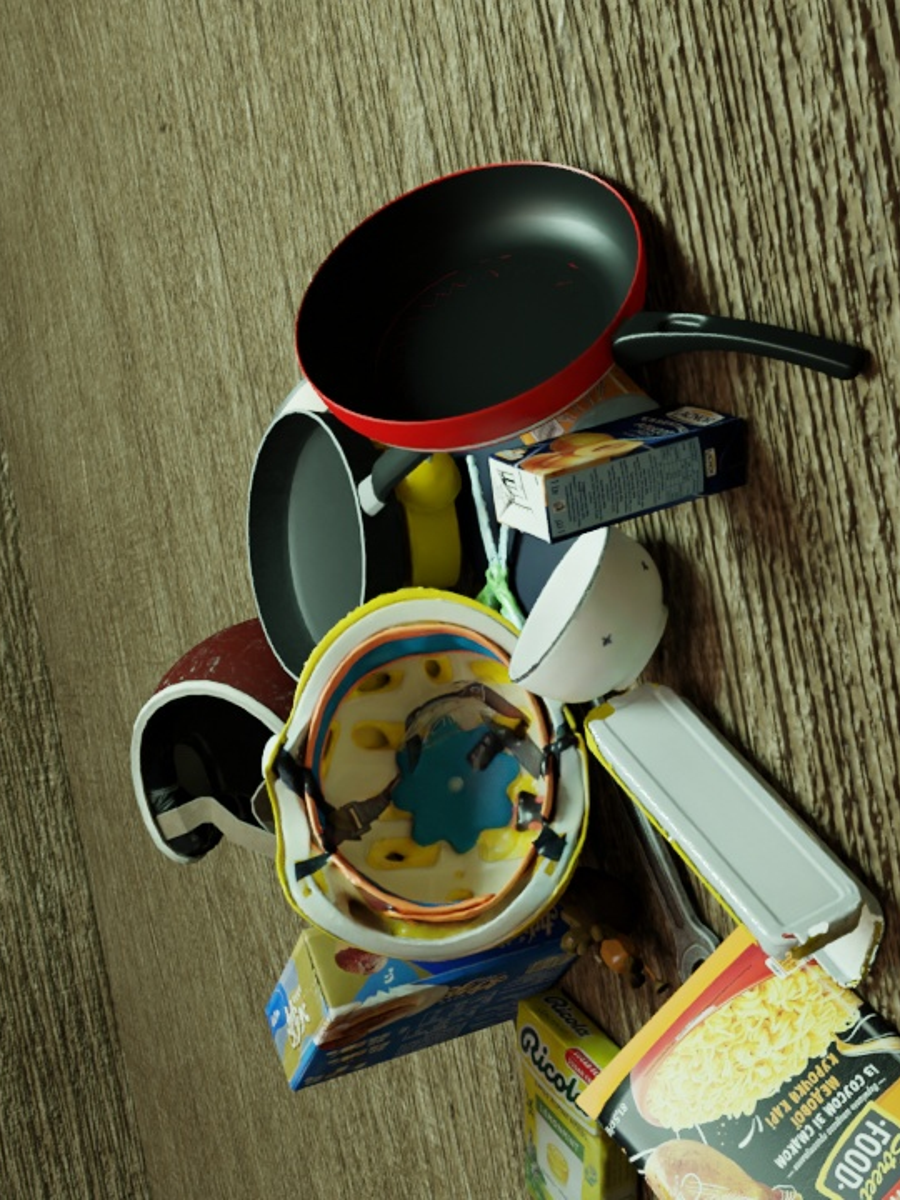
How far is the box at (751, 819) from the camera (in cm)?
86.1
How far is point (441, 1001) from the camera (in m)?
1.084
